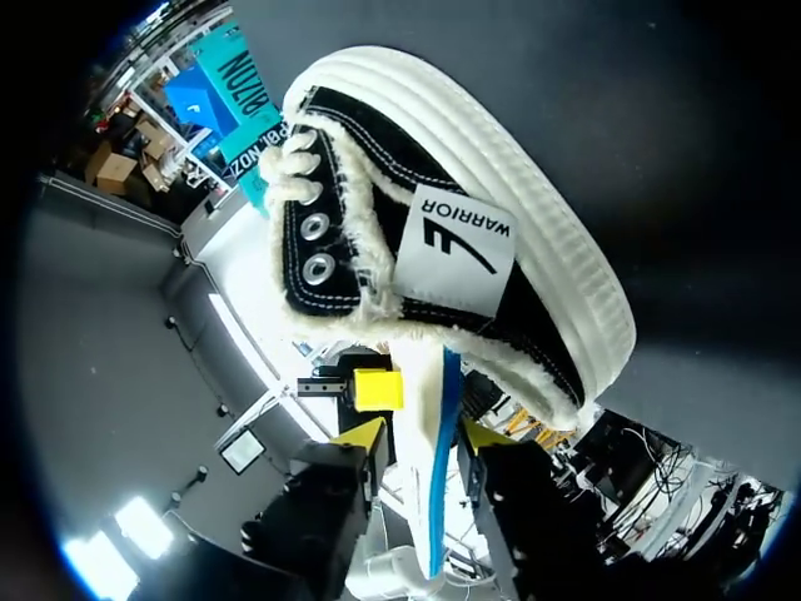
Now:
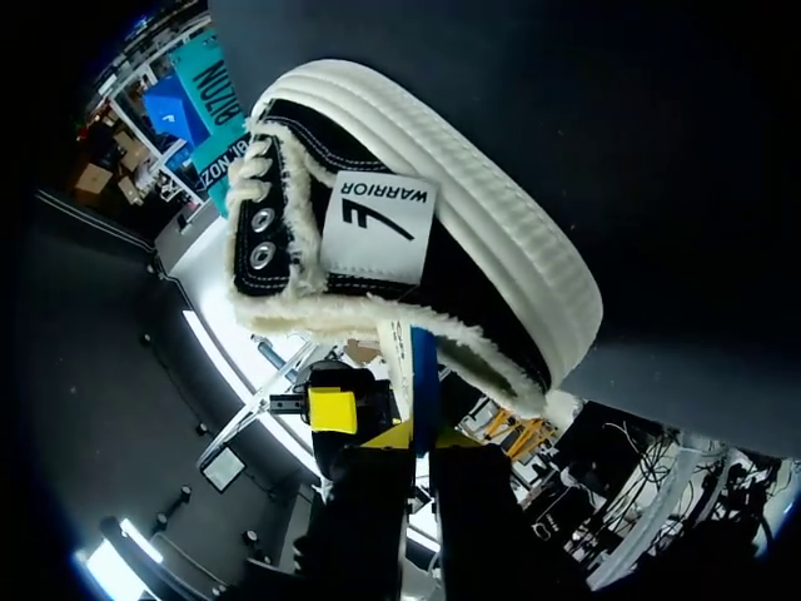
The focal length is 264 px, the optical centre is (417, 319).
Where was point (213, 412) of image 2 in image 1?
[235, 395]
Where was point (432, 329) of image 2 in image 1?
[501, 363]
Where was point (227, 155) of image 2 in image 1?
[257, 145]
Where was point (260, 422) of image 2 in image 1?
[283, 406]
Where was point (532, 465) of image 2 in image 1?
hidden
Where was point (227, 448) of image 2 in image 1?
[247, 431]
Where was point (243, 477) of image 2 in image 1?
[261, 460]
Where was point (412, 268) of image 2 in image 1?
[491, 301]
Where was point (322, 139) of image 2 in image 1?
[384, 144]
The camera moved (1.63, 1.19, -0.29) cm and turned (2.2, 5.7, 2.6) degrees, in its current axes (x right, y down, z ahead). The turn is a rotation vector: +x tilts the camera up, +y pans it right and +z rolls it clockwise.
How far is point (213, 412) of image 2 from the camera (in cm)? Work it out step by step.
Same point in image 1: (235, 395)
Lens distortion: too large to triangulate
Depth by eye: about 257.8 cm
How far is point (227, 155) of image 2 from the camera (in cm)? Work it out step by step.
Same point in image 1: (257, 145)
Lens distortion: too large to triangulate
Depth by eye: about 33.4 cm
